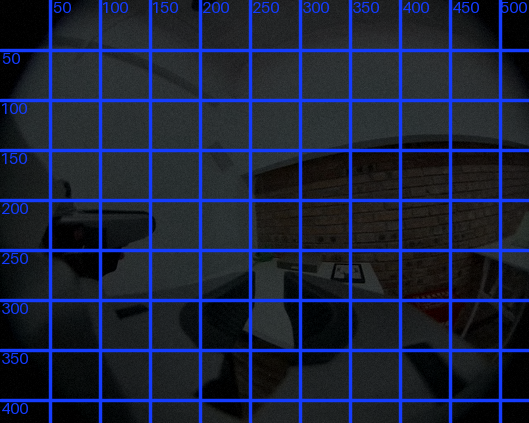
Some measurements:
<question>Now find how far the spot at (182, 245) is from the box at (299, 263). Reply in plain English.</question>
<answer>The vector from the box at (299, 263) to the spot at (182, 245) has a length of 70.8 cm.</answer>
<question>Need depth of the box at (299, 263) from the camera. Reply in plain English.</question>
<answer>The photo places the box at (299, 263) at a depth of 63.1 cm.</answer>
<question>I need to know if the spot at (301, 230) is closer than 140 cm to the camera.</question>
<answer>Yes</answer>
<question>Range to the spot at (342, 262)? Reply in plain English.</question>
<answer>The camera is separated from the spot at (342, 262) by 67.1 cm.</answer>
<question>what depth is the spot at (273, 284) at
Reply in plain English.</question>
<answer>The photo places the spot at (273, 284) at a depth of 51.9 cm.</answer>
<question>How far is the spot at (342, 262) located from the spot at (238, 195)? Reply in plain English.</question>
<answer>Between the spot at (342, 262) and the spot at (238, 195), the distance is 84.7 cm.</answer>
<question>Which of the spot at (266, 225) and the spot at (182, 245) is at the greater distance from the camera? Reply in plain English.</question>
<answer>Comparing how far the spot at (266, 225) and the spot at (182, 245) are from the camera, the farther is the spot at (266, 225).</answer>
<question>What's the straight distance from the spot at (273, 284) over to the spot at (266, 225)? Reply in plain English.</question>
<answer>The distance separating the spot at (273, 284) and the spot at (266, 225) is roughly 51.0 cm.</answer>
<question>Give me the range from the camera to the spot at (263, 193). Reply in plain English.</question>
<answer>The z-distance from the camera to the spot at (263, 193) is 101.7 cm.</answer>
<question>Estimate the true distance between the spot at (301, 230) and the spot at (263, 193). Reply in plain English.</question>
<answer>The spot at (263, 193) lies at a distance from the spot at (301, 230) of about 43.2 cm.</answer>
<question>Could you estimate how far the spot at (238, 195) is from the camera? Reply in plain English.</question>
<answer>Seen from the camera, the spot at (238, 195) lies at a depth of 92.2 cm.</answer>
